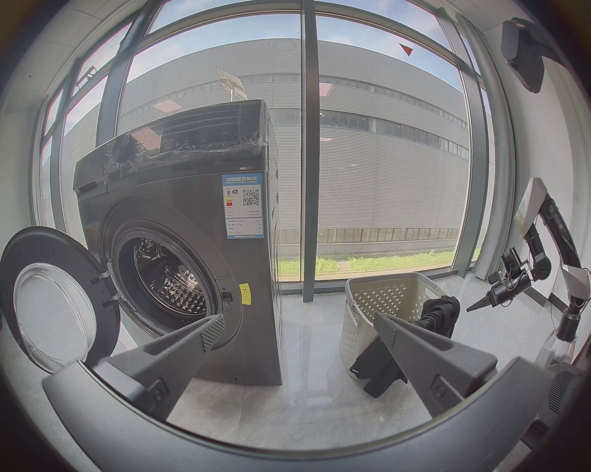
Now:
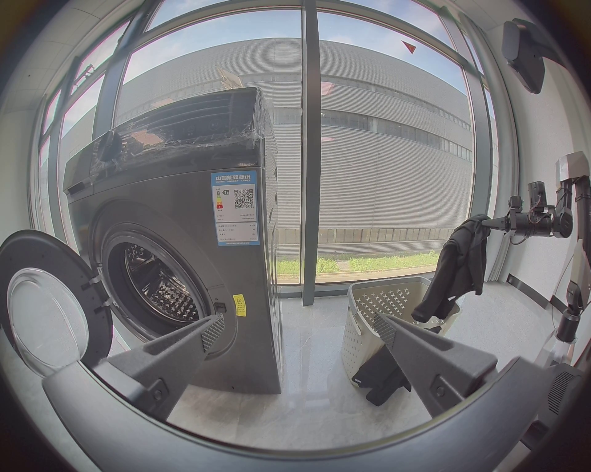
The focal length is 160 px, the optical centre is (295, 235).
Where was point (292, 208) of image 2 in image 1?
[293, 207]
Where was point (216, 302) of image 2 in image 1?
[223, 292]
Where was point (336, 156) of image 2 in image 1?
[335, 156]
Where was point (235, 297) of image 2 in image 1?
[241, 286]
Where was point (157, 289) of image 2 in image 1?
[163, 285]
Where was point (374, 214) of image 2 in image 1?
[372, 213]
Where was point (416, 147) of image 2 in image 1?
[414, 148]
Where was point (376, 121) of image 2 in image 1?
[376, 121]
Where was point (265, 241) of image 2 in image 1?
[269, 237]
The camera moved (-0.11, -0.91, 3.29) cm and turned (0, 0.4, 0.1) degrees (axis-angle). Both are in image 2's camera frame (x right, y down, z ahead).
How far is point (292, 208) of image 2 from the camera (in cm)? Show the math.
Match in image 1: (293, 207)
Lens distortion: small
Without the rotation = (293, 207) rotated by (0, -0.4, -0.1) degrees = (292, 207)
Disparity in y = 207 - 208 = -1 px, too small to triangulate
Estimated depth: about 85.8 cm
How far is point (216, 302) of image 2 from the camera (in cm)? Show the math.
Match in image 1: (223, 292)
Lens distortion: too large to triangulate
Estimated depth: about 28.4 cm
